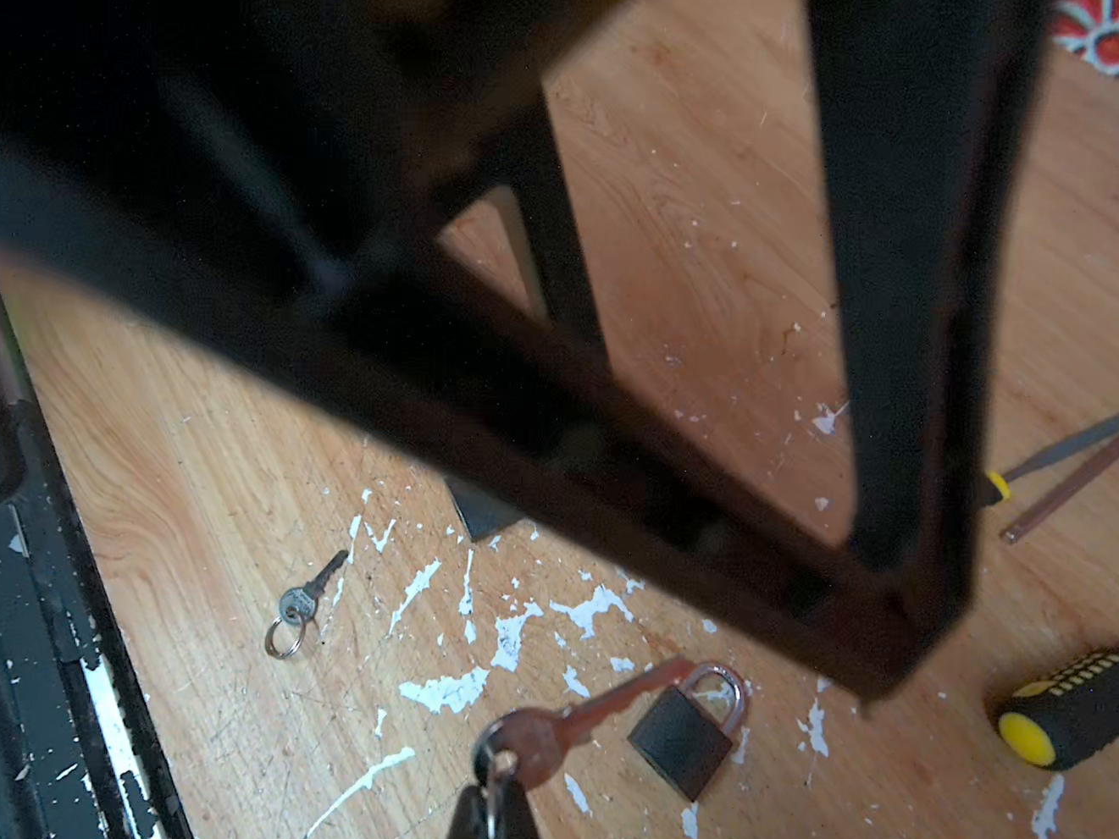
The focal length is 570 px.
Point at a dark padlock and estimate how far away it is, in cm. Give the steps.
Pixel: (676, 738)
Opposite edges: (658, 773), (735, 673)
Apparent span = √((735 − 658)² + (773 − 673)²) = 126 px
Physical span ≈ 5.6 cm
Depth = focal length × physical span ÷ apparent span = 570 × 5.6 ÷ 126 = 25.3 cm
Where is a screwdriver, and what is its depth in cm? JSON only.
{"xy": [1082, 706], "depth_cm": 21.9}
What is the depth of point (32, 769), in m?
0.244
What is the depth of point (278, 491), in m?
0.291
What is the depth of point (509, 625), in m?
0.262
